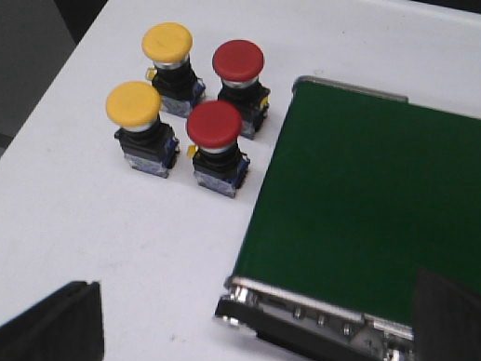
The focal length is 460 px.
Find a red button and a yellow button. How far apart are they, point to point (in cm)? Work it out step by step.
Red button: at (238, 60), depth ~ 33.1 cm
Yellow button: at (132, 106), depth ~ 31.5 cm
Offset in the image plane ~ 8.1 cm
Depth offset = 33.1 - 31.5 = 1.6 cm
Straight-line distance = sqrt(offset in the image plane**2 + depth offset**2) = sqrt(8.1**2 + 1.6**2) = 8.3 cm
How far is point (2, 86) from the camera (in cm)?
108.8
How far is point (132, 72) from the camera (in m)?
0.432
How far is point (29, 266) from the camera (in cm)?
34.7
